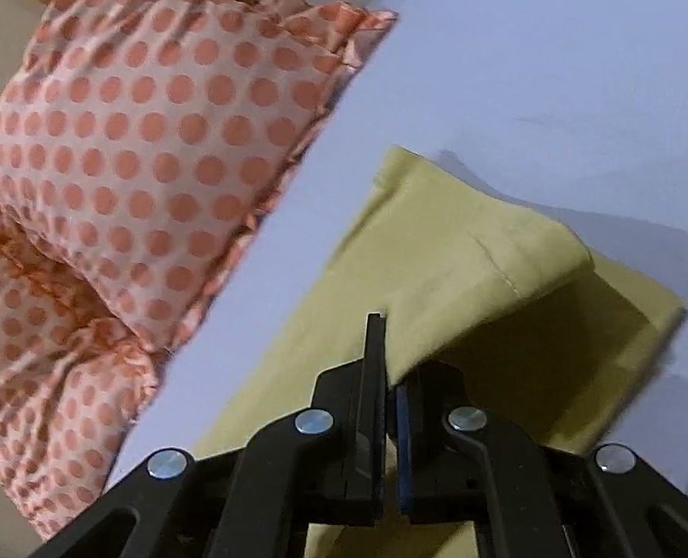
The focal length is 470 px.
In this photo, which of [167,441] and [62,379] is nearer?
[167,441]

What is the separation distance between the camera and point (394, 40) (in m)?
0.385

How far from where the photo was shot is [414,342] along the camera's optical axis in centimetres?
10.5

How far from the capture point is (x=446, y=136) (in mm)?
236

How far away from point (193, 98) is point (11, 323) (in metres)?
0.437

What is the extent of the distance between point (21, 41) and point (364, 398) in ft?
2.251

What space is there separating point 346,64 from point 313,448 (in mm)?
422

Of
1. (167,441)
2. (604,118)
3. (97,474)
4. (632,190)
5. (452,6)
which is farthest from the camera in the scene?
(97,474)

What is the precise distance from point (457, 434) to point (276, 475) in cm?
3.2

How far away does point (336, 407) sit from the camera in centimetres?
9.5

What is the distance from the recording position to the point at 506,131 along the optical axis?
0.195 meters

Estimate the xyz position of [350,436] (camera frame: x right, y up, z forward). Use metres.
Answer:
(0.001, -0.030, 0.087)

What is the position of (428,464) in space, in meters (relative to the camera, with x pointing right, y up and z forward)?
(0.014, -0.033, 0.078)

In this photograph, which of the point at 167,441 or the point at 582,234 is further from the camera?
the point at 167,441

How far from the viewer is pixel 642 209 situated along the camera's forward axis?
12.1 centimetres

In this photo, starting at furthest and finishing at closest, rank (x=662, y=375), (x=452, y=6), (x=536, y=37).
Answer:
(x=452, y=6) → (x=536, y=37) → (x=662, y=375)

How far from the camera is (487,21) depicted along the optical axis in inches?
10.18

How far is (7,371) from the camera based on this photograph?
0.559m

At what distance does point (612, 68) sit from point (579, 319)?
107mm

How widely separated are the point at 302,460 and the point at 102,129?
17.60 inches

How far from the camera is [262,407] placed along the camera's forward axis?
248 mm

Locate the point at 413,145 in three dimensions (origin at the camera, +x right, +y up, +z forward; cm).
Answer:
(4.0, 7.7, 26.3)

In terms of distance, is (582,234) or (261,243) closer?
(582,234)
